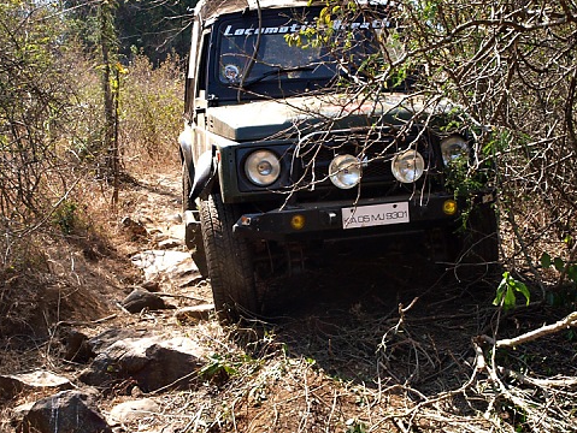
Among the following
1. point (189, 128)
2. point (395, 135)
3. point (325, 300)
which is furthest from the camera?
point (189, 128)

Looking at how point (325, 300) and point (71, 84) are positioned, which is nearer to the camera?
point (325, 300)

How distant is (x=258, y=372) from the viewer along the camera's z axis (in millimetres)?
4469

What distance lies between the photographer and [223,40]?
18.9 ft

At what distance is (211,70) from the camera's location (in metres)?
5.67

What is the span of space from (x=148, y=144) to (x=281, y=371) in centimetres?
805

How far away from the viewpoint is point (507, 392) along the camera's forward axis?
3.58m

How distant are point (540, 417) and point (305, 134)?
6.11ft

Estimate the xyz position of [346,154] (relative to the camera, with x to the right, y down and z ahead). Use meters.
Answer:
(0.29, -0.31, 4.43)

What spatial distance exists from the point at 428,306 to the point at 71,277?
241cm

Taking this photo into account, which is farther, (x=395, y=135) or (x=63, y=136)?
(x=63, y=136)

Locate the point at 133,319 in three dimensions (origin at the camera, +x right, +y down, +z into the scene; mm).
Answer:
(-1017, 675, 5756)

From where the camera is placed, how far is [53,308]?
552cm

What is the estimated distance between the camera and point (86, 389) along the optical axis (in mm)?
4733

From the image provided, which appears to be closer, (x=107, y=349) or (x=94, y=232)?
(x=107, y=349)

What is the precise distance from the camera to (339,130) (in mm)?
4206

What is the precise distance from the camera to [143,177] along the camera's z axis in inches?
436

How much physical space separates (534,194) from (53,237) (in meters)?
3.48

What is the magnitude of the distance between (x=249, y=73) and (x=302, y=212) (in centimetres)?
136

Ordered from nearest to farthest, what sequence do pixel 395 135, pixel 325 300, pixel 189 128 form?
pixel 395 135
pixel 325 300
pixel 189 128

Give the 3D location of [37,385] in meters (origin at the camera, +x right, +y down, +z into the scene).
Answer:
(-1.30, 0.88, 4.57)

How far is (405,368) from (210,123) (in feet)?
6.38

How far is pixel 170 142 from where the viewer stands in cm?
1215
